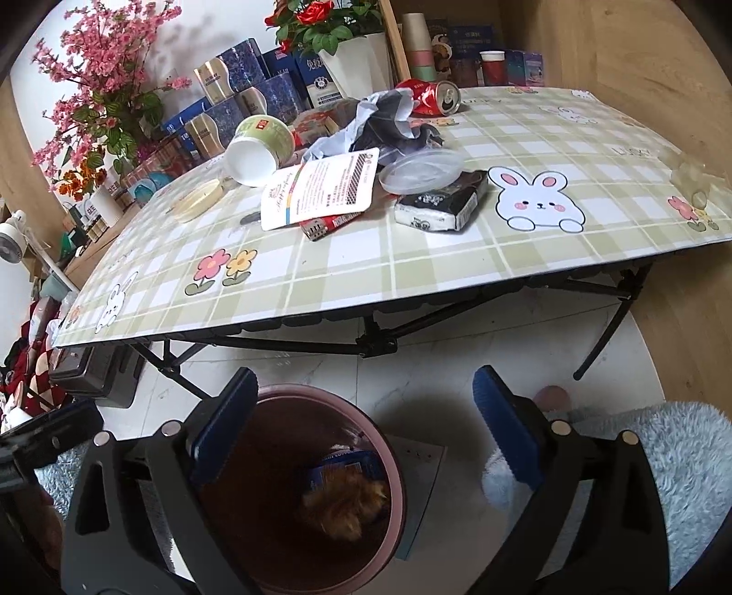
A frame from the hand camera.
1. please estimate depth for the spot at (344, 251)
Maybe 18.7 centimeters.
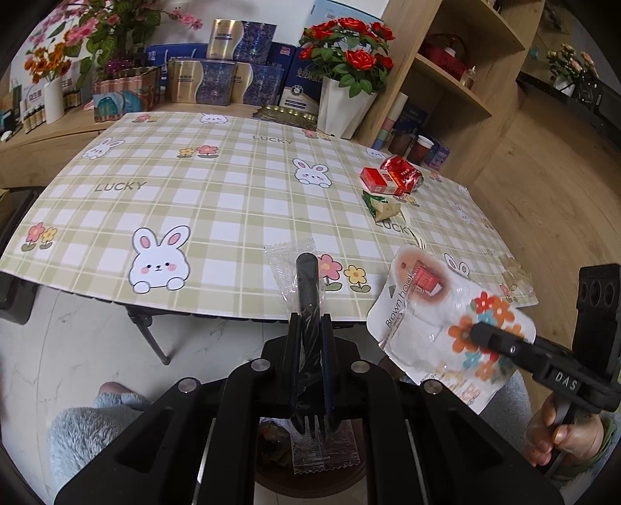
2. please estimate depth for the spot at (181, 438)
Maybe 4.3 centimeters.
